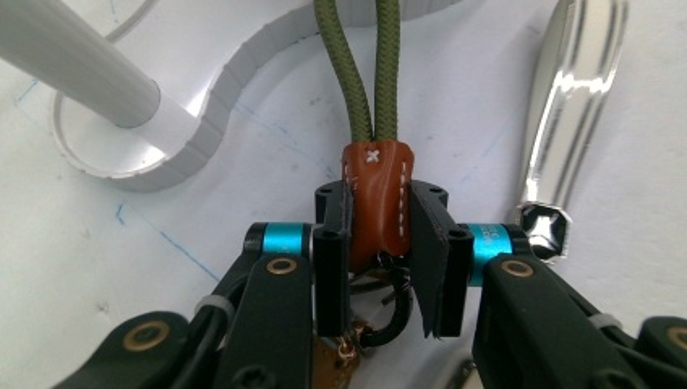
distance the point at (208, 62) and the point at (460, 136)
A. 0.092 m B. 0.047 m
A
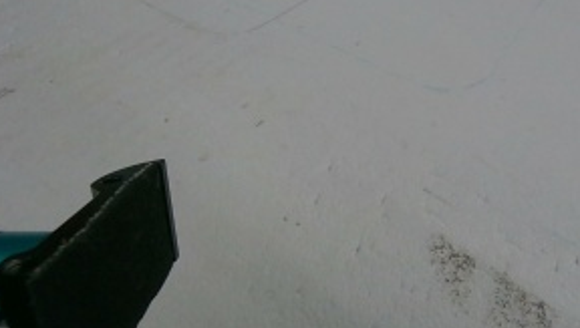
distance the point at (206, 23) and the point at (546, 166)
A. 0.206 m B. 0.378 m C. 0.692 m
A
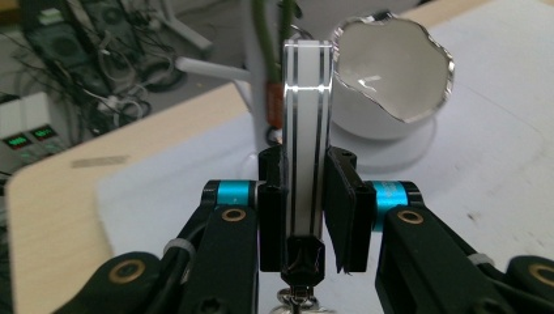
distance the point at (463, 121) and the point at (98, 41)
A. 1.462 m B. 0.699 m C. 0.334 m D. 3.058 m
A
